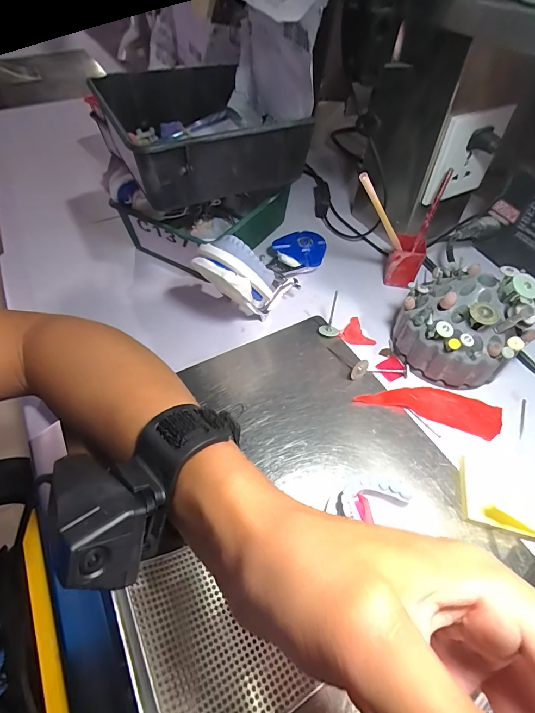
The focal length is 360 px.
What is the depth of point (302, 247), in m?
0.42
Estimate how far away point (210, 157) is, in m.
0.34
